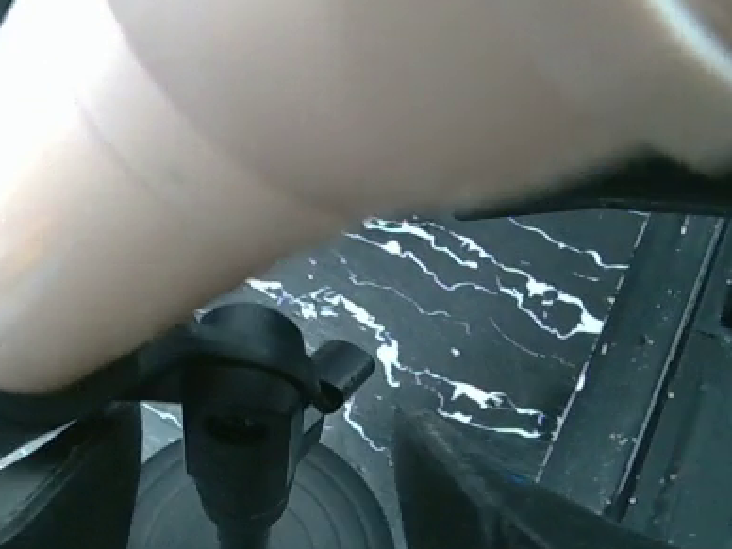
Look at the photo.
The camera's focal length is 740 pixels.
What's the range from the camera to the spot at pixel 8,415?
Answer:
Maybe 9 cm.
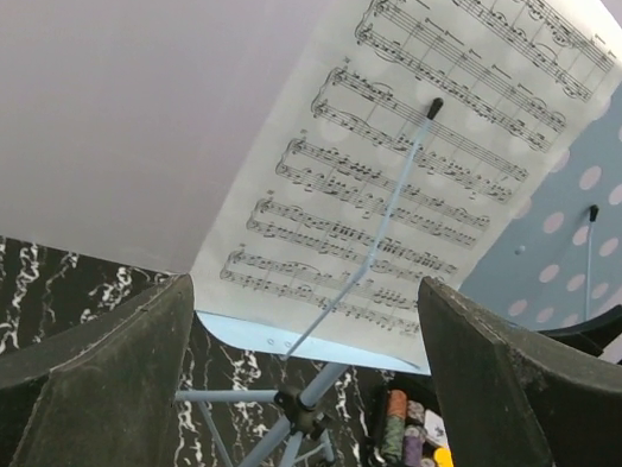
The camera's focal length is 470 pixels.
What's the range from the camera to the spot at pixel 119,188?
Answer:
Maybe 81 cm.
